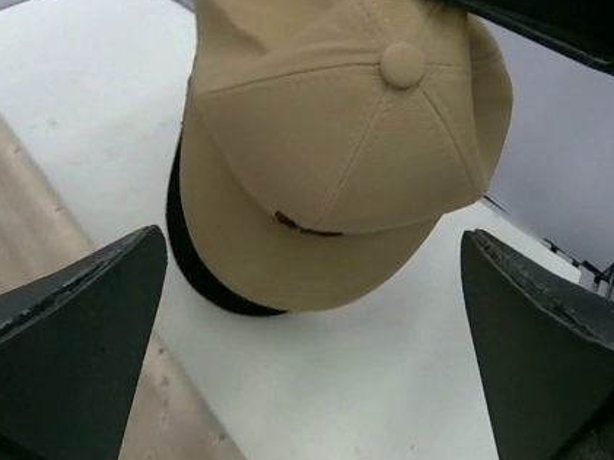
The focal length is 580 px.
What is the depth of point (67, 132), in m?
0.559
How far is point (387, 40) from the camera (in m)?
0.211
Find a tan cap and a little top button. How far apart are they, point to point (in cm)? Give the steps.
Tan cap: at (347, 111), depth ≈ 21.9 cm
Little top button: at (403, 63), depth ≈ 20.8 cm
Difference in the image plane ≈ 2.6 cm
Depth difference = 21.9 − 20.8 = 1.1 cm
Straight-line distance = √(difference in the image plane² + depth difference²) = √(2.6² + 1.1²) = 2.8 cm
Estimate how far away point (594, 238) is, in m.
0.689
